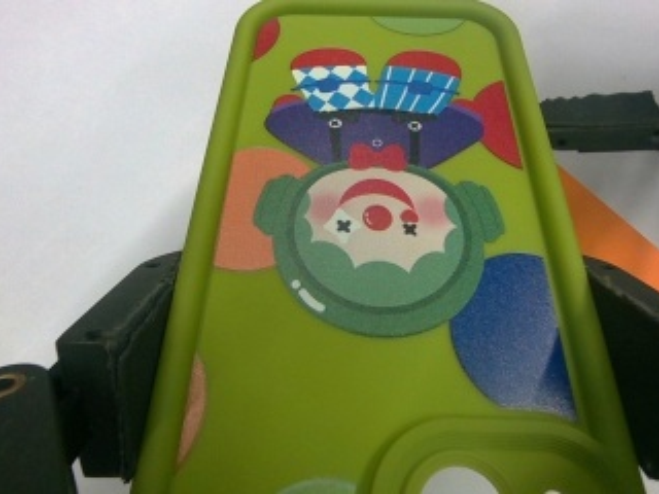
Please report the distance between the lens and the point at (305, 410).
65 mm
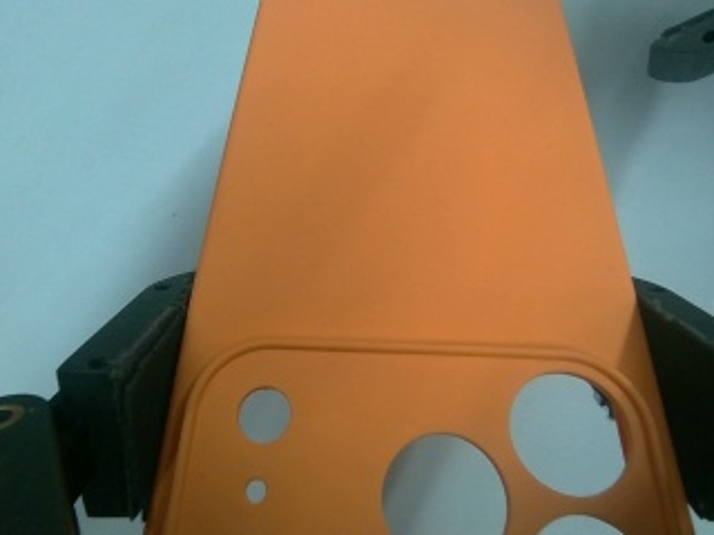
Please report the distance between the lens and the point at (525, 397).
161 mm
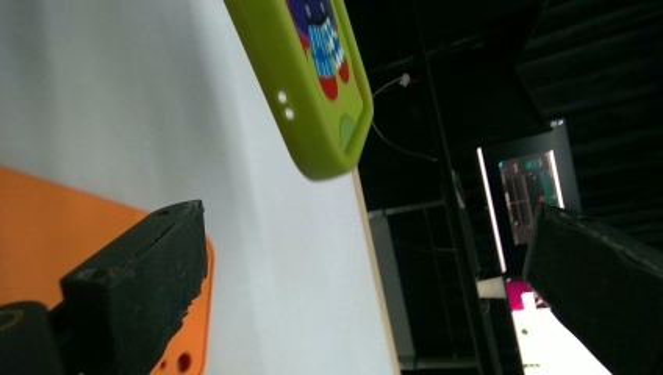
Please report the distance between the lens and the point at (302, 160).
98 mm
